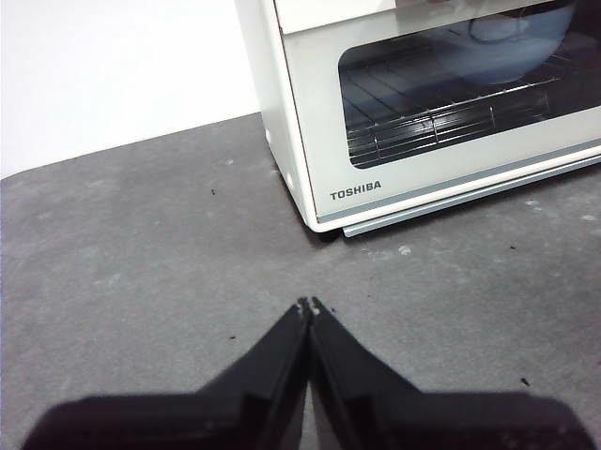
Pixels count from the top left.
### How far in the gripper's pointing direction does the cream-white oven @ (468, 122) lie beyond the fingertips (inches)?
9.1

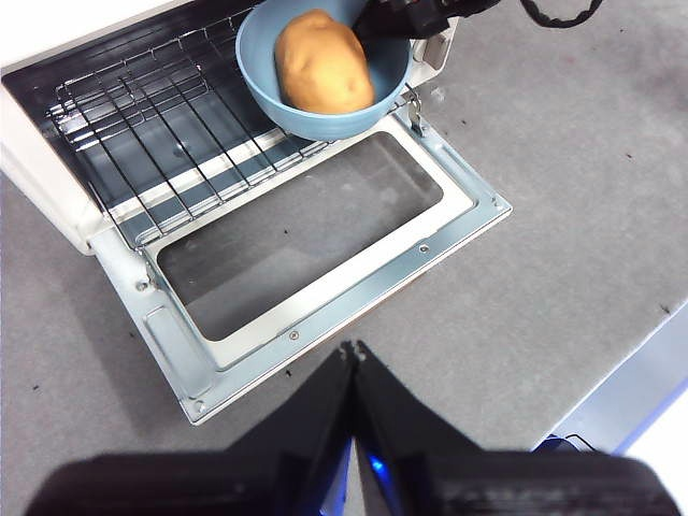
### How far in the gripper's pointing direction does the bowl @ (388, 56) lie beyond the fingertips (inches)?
11.4

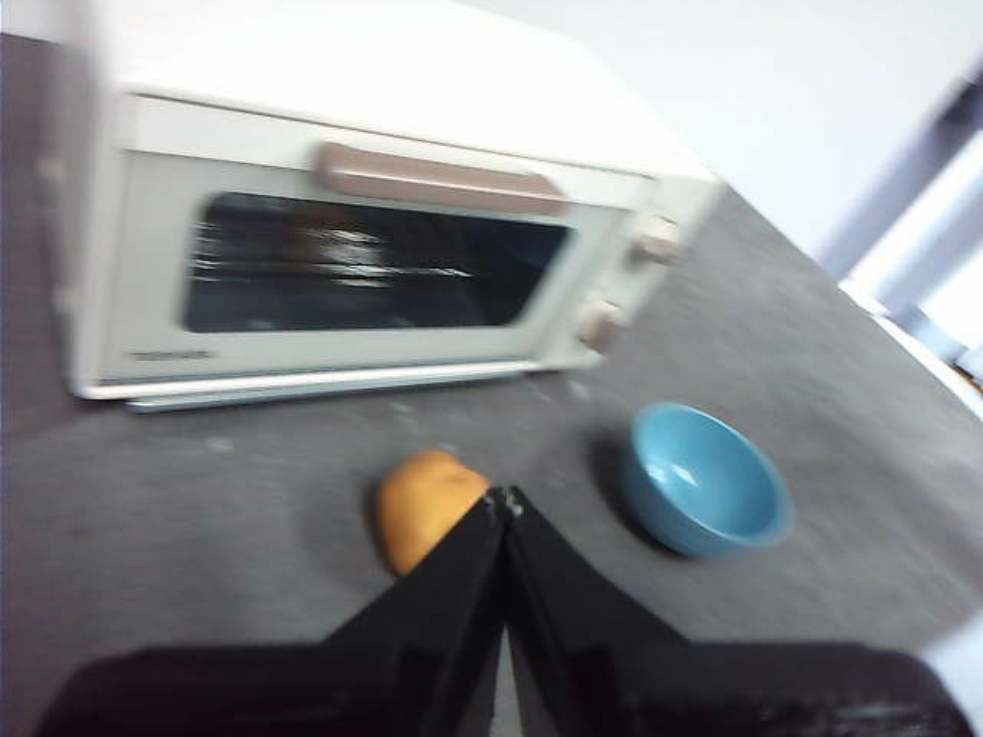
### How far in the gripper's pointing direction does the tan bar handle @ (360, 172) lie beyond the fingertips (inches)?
8.2

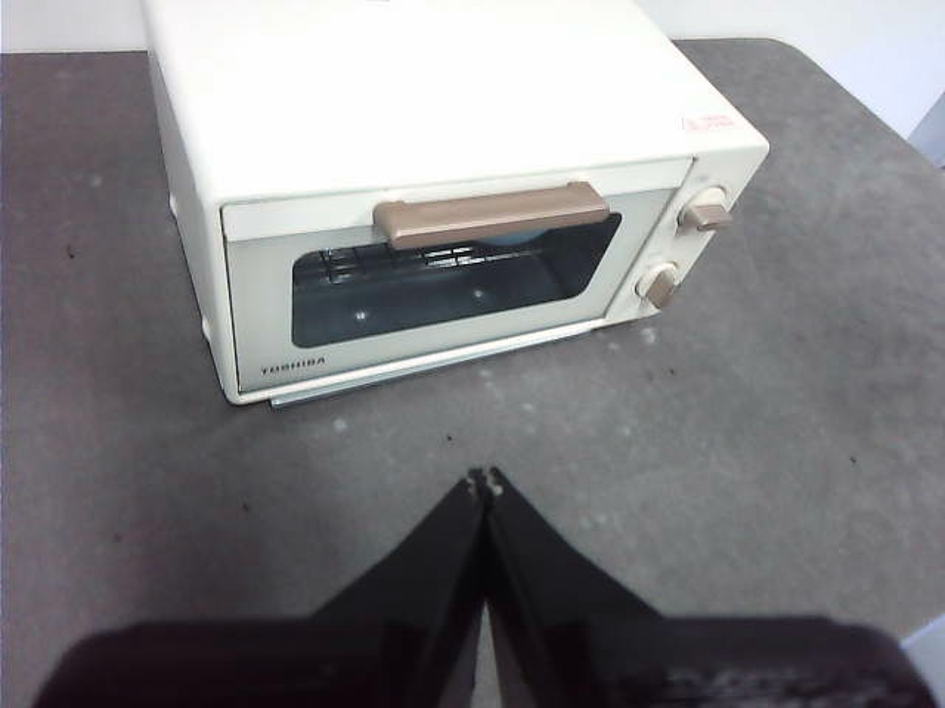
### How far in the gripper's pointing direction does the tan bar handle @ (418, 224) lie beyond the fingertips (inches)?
9.4

